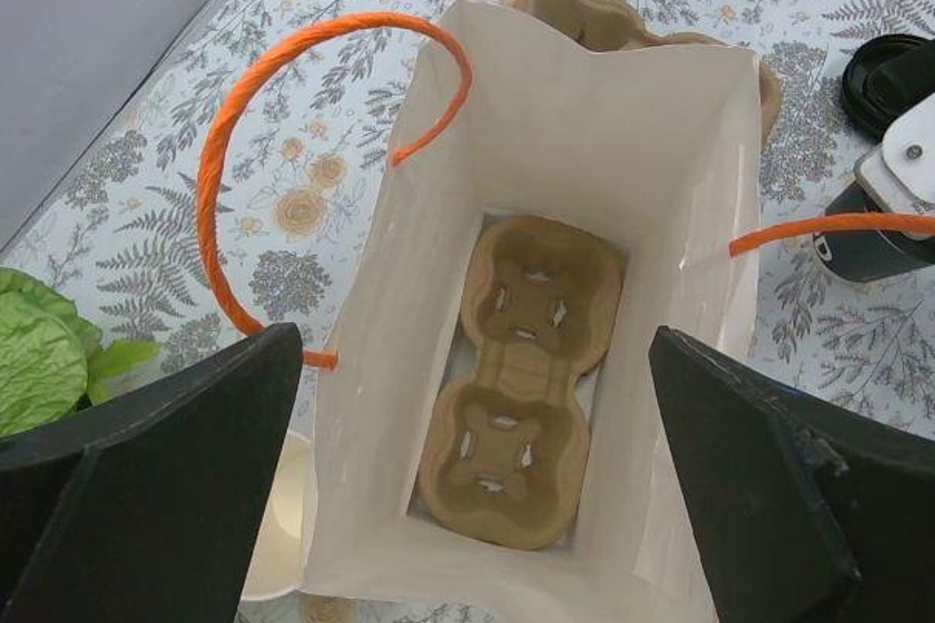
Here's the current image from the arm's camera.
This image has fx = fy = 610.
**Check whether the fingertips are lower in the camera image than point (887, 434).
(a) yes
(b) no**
b

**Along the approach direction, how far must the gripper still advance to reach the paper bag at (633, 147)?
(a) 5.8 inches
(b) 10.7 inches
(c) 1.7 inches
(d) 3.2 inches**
a

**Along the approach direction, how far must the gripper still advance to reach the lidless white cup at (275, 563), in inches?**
0.4 inches

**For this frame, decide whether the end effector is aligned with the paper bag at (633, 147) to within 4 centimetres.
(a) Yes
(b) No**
b

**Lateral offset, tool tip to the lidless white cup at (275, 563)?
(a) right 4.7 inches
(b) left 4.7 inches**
b

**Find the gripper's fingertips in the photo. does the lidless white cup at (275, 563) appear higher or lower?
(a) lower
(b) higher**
a

